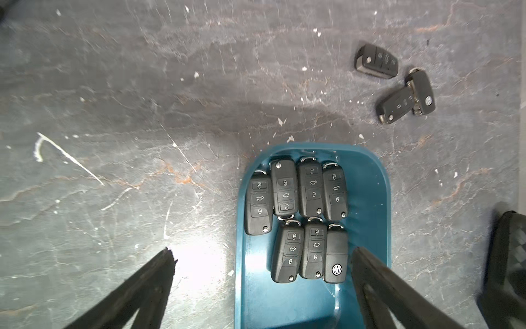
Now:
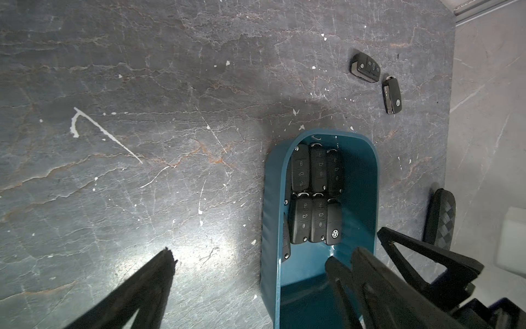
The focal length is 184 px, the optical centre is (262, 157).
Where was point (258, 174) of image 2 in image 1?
[234, 195]
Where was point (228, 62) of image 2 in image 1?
[196, 74]
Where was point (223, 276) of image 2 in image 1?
[194, 310]
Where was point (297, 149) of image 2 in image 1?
[278, 166]
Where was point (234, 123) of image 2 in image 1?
[205, 138]
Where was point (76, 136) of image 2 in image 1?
[40, 160]
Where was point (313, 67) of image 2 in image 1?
[304, 69]
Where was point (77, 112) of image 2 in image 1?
[41, 137]
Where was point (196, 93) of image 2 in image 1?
[160, 109]
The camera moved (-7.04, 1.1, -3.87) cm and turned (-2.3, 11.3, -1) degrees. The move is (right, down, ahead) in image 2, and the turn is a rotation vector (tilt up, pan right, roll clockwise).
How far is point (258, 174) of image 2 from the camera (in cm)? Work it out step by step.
In image 1: (234, 195)
Lens distortion: small
With the camera's turn undone = (234, 195) rotated by (2.3, -11.3, 1) degrees = (195, 188)
Disparity in x = 195 - 258 = -63 px
Pixels from centre = 195 - 262 = -67 px
Depth = (focal length * move right - pixels from centre * move ahead) / disparity = (184 * (-7.04) - (-67) * (-3.87)) / (-63) = (-1295.36 - 259.29) / (-63) = -1554.65 / (-63) = 24.7 cm
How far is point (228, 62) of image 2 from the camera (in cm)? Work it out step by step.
In image 1: (196, 74)
Lens distortion: small, but non-square pixels can throw off triangulation
Depth ≈ 22.6 cm
